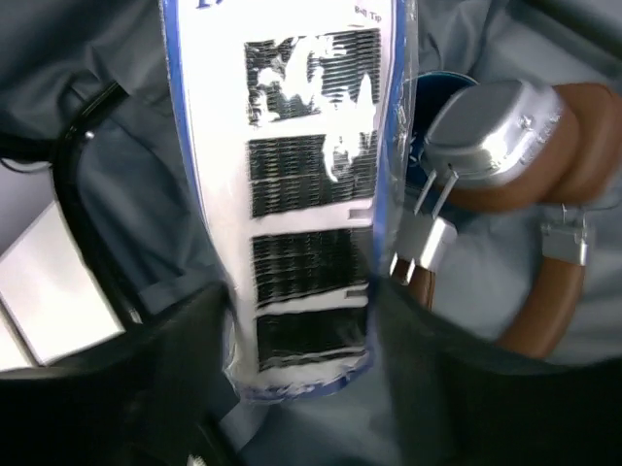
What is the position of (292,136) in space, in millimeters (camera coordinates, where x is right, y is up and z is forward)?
(-6, 30, 114)

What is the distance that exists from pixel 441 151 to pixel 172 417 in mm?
191

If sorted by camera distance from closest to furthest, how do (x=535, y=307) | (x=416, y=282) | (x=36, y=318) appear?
(x=416, y=282)
(x=535, y=307)
(x=36, y=318)

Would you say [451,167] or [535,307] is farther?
[535,307]

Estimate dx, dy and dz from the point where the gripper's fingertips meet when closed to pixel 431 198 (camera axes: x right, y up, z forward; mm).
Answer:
(74, 41, 73)

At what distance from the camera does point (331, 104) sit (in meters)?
0.11

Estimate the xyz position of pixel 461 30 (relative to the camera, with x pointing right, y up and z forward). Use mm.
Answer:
(131, 181, 336)

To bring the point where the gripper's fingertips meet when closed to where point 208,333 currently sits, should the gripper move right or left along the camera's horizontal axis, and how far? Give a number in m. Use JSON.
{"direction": "left", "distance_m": 0.027}

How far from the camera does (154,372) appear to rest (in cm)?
7.8

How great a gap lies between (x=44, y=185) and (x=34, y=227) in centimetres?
5.7

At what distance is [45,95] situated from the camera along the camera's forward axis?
32.4 centimetres

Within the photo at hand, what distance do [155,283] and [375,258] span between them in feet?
0.71

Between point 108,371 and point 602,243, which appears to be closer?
point 108,371

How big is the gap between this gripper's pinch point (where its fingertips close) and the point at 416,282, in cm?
8.2

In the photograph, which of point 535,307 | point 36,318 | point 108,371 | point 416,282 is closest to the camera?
point 108,371

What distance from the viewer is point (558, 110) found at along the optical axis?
0.647 ft

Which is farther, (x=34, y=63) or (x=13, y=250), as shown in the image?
(x=13, y=250)

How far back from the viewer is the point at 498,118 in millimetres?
197

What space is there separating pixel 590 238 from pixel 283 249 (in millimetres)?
254

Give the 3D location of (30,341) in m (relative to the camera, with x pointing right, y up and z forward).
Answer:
(-0.309, -0.115, 0.415)

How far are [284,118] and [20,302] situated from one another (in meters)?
0.46

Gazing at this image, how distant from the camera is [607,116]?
21.0cm

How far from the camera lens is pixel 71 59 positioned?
323mm

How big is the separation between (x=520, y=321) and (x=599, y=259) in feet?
0.25

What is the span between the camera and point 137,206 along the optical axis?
32.1 cm

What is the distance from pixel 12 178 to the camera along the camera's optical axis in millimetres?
440

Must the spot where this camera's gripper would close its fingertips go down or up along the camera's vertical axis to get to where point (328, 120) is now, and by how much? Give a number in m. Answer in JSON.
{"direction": "up", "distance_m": 0.053}
